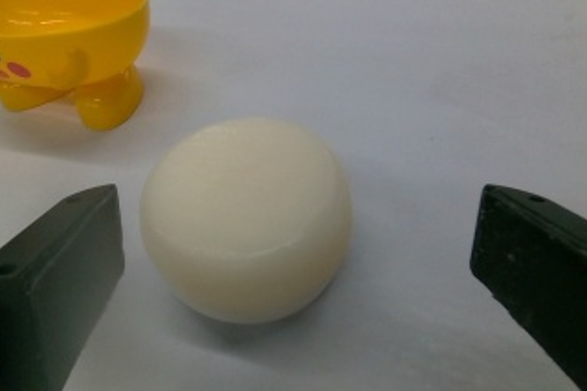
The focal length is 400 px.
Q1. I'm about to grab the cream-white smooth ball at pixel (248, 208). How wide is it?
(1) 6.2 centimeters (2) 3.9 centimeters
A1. (1)

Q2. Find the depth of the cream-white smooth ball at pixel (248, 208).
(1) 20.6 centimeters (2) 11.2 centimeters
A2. (2)

